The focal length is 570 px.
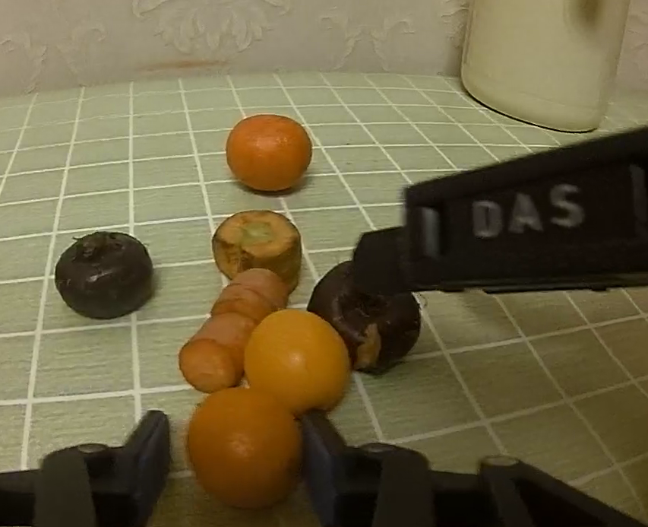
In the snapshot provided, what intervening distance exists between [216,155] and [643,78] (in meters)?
0.547

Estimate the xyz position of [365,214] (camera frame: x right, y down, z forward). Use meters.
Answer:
(0.021, -0.025, 0.285)

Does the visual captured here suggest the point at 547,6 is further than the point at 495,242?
Yes

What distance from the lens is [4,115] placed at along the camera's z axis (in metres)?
0.352

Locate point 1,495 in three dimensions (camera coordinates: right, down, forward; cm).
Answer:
(-5.5, 4.0, 8.1)

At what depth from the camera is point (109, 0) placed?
1.289ft

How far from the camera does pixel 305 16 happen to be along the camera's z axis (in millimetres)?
451

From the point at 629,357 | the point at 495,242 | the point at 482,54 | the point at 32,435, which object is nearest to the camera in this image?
the point at 495,242

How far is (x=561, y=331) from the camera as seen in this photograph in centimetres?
22.6

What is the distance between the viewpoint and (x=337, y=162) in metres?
0.328

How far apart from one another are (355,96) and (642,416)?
0.311 meters

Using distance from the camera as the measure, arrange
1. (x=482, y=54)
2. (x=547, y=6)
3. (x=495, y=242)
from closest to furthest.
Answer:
(x=495, y=242) → (x=547, y=6) → (x=482, y=54)

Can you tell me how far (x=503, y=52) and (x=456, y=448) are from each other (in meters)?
0.334

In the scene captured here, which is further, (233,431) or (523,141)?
(523,141)

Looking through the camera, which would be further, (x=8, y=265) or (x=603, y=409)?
(x=8, y=265)

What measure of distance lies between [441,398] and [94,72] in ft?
1.264

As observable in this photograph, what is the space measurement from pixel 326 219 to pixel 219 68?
24.7 cm

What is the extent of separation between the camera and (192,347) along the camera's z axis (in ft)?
0.585

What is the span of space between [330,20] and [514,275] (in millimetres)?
425

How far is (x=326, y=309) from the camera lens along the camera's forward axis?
0.189 meters

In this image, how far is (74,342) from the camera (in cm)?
19.3

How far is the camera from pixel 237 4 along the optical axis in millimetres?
428

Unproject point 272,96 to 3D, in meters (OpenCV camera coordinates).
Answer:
(-0.036, -0.123, 0.405)
